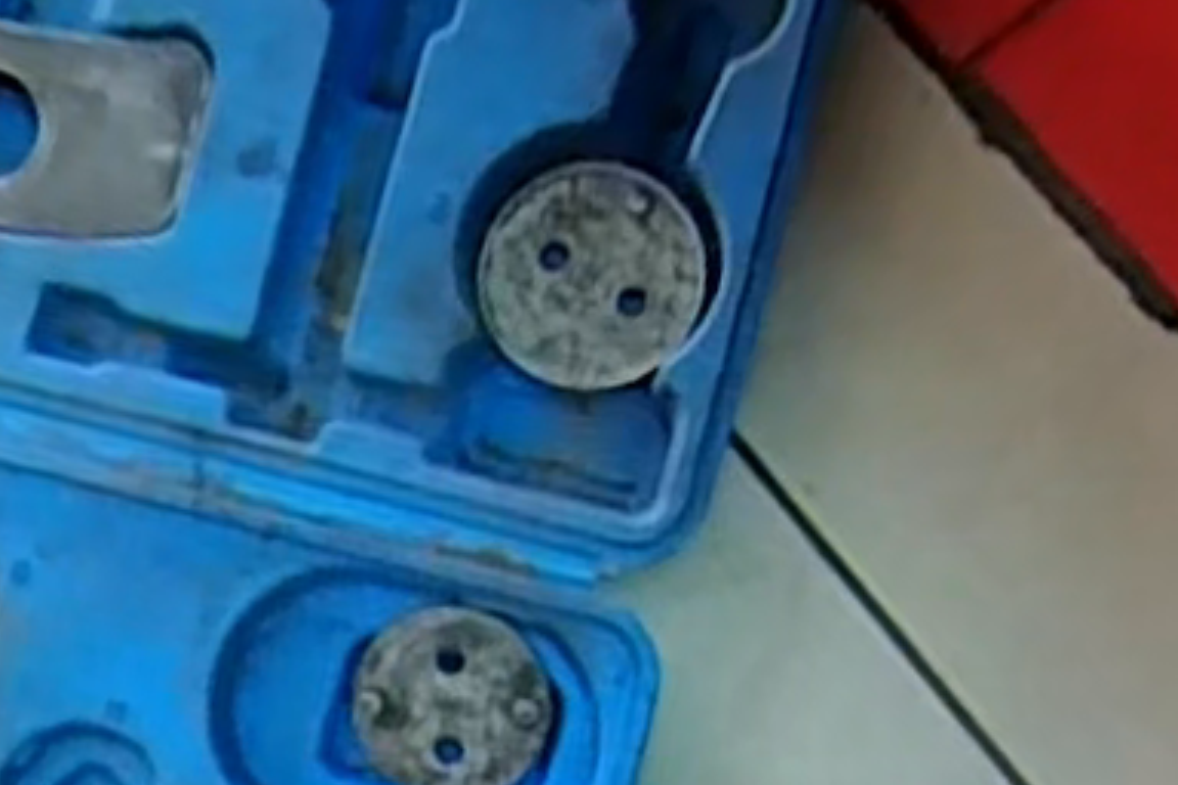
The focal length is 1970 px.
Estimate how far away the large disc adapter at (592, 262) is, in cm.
41.7
